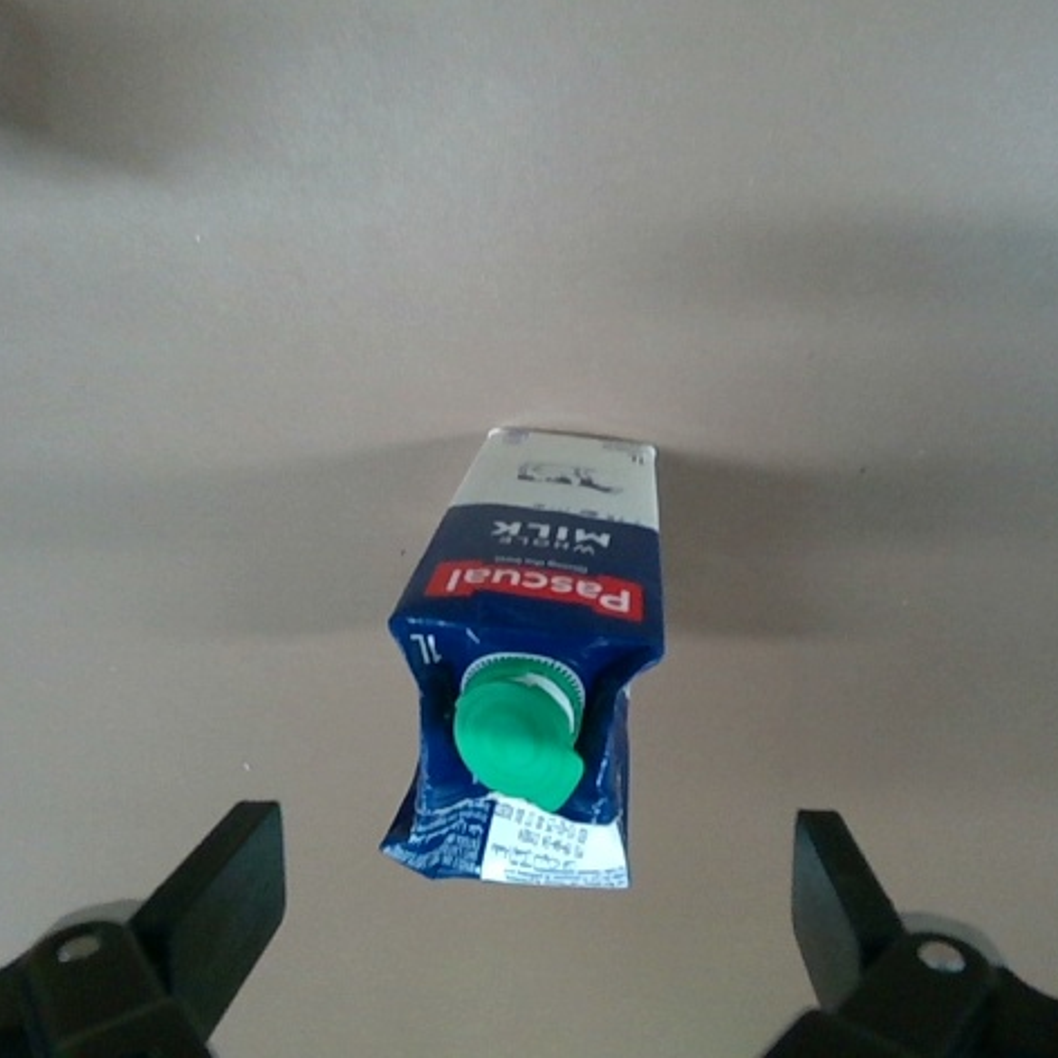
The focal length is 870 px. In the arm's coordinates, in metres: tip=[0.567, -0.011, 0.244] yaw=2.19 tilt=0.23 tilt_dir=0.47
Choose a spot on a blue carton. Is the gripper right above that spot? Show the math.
Blue carton: pixel (525, 622)
Going straight down, the gripper lands at: (554, 747)
Error right in the picture ≈ -0.007 m
Error up in the picture ≈ 0.022 m
Picture right, in the arm's axes = (cos(yaw), sin(yaw)) = (cos(2.19), sin(2.19)) = (-0.580, 0.814)
Picture up, in the arm's axes = (-sin(yaw), cos(yaw)) = (-0.814, -0.580)
Move = error right × picture right + error up × picture up = -0.007 × (-0.580, 0.814) + 0.022 × (-0.814, -0.580) = (-0.014, -0.018) m
Target = tip + move = (0.567, -0.011) + (-0.014, -0.018) = (0.553, -0.029) m
Length of the move = √((-0.014)² + (-0.018)²) = 0.023 m
Lined up (within 0.02 m)? 0.023 ≥ 0.02, so no
